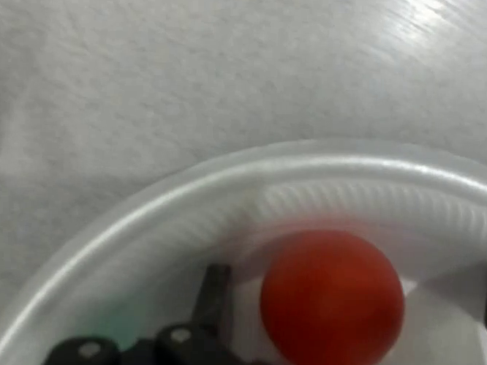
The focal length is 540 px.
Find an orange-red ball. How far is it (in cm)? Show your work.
Pixel: (332, 303)
Edges: (268, 263), (386, 353)
Apparent span = sqrt((386 - 268)^2 + (353 - 263)^2) = 148 px
Actual span ≈ 4.3 cm
Depth = focal length * actual span / apparent span = 540 * 4.3 / 148 = 15.7 cm
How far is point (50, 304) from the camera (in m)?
0.139
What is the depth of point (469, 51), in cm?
16.4
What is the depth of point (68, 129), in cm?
15.7
